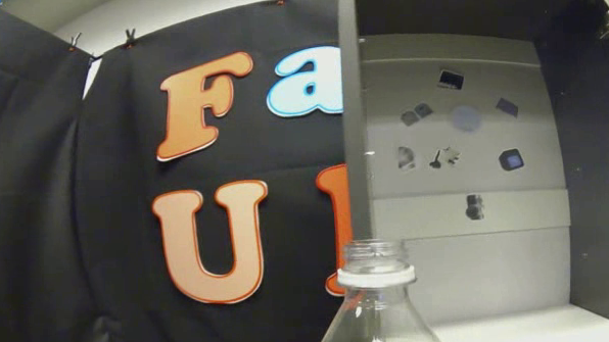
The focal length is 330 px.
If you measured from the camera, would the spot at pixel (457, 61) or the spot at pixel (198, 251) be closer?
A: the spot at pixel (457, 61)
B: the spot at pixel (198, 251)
A
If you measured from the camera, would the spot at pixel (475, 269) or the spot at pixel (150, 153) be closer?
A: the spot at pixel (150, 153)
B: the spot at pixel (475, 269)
B
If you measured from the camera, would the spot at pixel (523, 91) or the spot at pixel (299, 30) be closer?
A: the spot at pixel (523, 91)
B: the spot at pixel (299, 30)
A
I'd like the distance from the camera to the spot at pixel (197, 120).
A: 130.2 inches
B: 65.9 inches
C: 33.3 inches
C
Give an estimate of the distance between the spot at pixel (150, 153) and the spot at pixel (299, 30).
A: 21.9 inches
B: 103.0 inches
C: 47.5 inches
A
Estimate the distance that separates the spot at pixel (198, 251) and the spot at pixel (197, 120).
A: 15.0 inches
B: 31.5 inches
A
